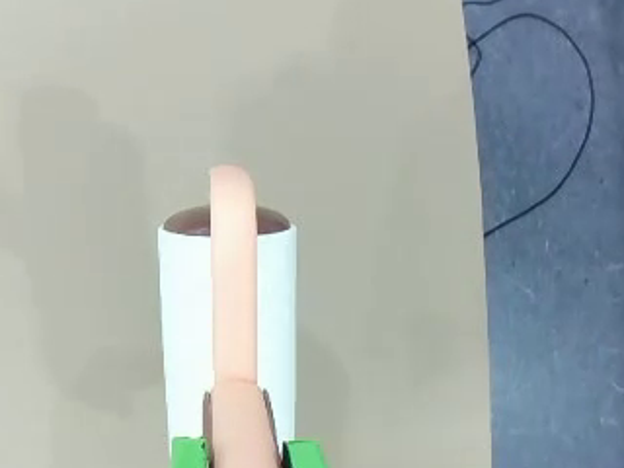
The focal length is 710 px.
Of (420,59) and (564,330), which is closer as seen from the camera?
(420,59)

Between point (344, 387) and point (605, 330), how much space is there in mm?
1022

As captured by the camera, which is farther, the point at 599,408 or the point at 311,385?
the point at 599,408

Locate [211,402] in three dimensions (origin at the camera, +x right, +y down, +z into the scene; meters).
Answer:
(-0.024, 0.040, 0.163)

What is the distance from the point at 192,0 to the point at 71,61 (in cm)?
6.3

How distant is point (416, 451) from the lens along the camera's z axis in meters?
0.340

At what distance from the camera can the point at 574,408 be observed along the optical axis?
1200 millimetres

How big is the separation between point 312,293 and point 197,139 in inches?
3.51

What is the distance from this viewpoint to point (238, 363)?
17.4 cm

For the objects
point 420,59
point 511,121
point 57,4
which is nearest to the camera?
point 57,4

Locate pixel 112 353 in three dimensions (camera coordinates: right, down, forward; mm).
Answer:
(-92, 55, 315)

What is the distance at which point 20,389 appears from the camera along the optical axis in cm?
30.8

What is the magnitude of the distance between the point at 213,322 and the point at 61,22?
20.0cm

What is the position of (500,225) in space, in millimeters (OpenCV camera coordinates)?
(317, -18, 1165)

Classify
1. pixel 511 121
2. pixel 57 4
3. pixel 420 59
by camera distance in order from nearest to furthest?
pixel 57 4 → pixel 420 59 → pixel 511 121

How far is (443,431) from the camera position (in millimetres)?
343

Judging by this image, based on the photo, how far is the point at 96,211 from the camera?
1.026ft

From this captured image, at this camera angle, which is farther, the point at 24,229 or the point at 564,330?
the point at 564,330

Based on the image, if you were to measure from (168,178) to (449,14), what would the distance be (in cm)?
16.0

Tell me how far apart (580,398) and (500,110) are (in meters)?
0.534

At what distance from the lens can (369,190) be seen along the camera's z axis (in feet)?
1.096

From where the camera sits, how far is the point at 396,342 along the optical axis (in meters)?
0.338

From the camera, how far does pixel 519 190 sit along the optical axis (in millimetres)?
1172
